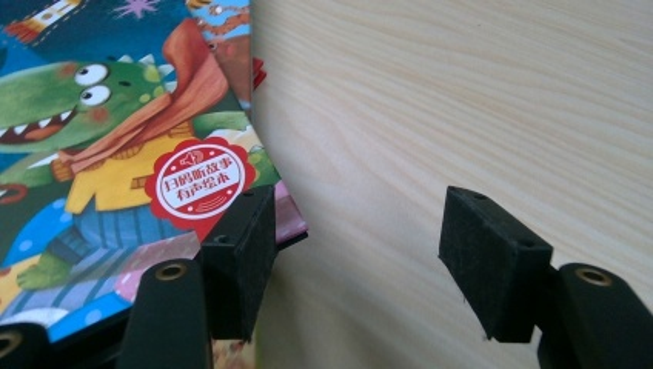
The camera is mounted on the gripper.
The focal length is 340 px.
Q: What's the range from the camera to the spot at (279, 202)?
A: I'd estimate 10.2cm.
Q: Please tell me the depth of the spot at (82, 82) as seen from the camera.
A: Depth: 13.8cm.
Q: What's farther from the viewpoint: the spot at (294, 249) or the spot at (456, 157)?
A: That's the spot at (456, 157).
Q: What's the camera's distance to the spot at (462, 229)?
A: 8.8cm, roughly.
